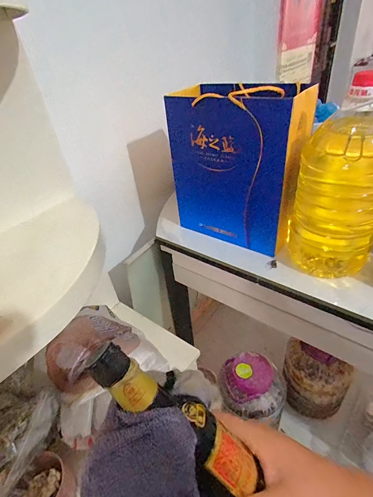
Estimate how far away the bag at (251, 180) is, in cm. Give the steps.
Endpoints: (260, 83), (260, 254)
True span ≈ 38.4 cm
Apparent span = 254 - 83 = 171 px
Focal length ≈ 280 px
Depth = focal length × true span / apparent span = 280 × 38.4 / 171 = 62.9 cm
